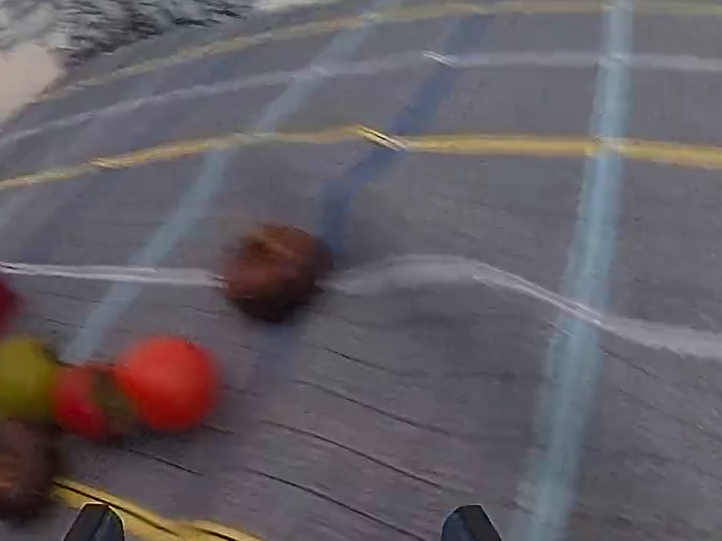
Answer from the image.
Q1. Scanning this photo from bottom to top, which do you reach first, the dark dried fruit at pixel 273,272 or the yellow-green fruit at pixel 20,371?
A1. The yellow-green fruit.

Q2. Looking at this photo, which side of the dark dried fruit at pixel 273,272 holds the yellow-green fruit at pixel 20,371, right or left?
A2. Left.

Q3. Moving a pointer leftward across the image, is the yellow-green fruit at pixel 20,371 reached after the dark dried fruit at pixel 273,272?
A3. Yes.

